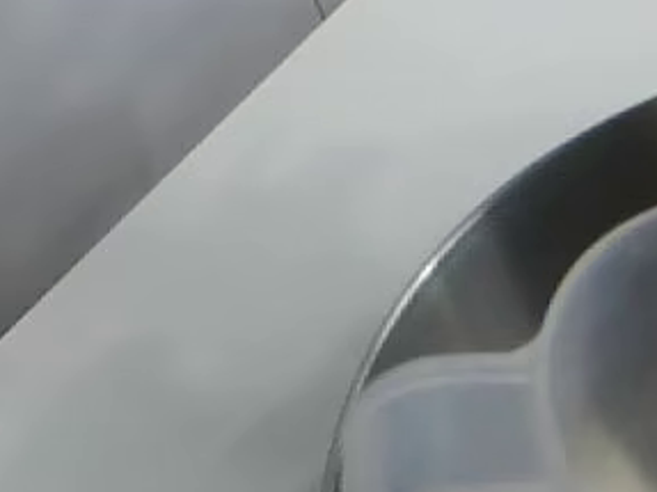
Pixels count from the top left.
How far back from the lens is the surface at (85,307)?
Approx. 405 mm
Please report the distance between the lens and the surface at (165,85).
Approx. 544 mm
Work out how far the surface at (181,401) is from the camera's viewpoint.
Approx. 363 mm
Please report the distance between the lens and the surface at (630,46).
Approx. 400 mm
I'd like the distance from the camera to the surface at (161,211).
Approx. 425 mm
